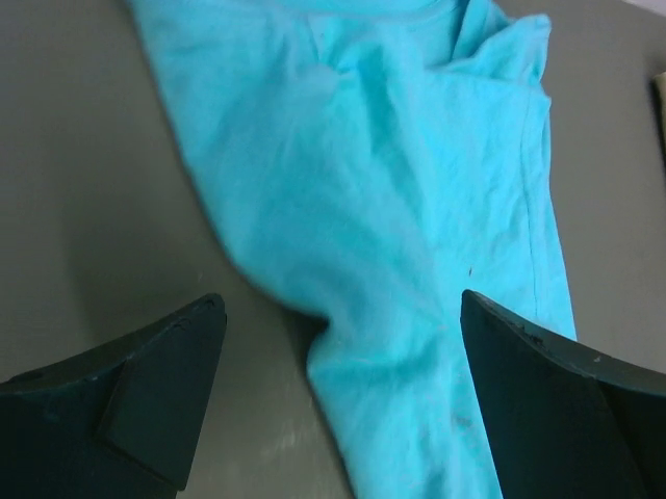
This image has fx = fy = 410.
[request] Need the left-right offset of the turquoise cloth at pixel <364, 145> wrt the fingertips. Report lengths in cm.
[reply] right by 1.1
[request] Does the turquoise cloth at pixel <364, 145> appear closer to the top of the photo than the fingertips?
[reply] yes
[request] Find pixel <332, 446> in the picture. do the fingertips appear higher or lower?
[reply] higher
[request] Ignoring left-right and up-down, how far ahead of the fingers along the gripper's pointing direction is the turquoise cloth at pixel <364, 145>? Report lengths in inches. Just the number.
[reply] 3.3
